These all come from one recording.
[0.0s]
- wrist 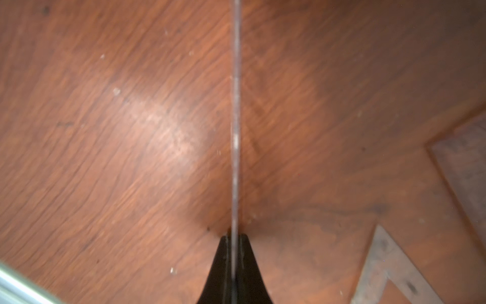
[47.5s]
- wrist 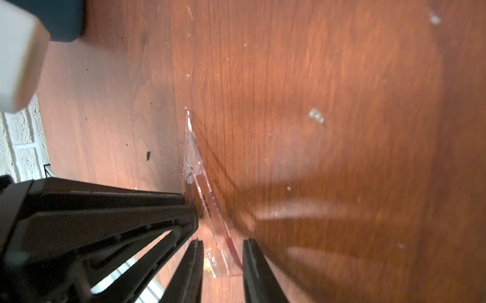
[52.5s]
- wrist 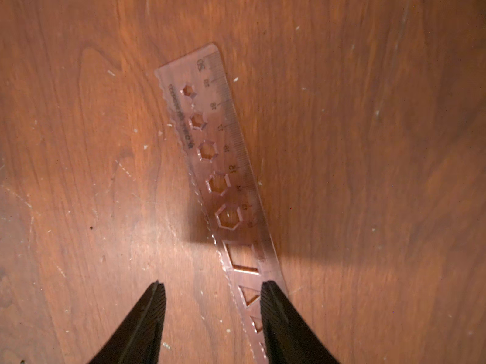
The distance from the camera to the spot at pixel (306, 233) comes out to 11.4 centimeters.
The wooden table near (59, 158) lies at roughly 10.3 centimeters from the camera.
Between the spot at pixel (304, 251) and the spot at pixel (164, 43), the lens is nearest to the spot at pixel (164, 43).
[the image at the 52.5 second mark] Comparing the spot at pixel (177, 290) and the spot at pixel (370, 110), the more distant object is the spot at pixel (177, 290).
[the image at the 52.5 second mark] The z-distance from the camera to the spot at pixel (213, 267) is 11.9 centimeters.
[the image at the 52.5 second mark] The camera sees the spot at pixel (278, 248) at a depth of 11.6 centimeters.
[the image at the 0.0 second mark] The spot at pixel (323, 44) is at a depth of 6.8 centimeters.
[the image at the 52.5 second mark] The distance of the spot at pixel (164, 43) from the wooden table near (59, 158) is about 8.4 centimeters.
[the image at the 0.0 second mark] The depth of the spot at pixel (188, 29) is 6.7 centimeters.
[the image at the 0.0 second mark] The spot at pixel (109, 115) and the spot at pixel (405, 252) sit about 17.6 centimeters from each other.
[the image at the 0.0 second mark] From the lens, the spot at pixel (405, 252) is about 10.1 centimeters away.
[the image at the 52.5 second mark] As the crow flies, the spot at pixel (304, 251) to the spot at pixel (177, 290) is 7.9 centimeters.
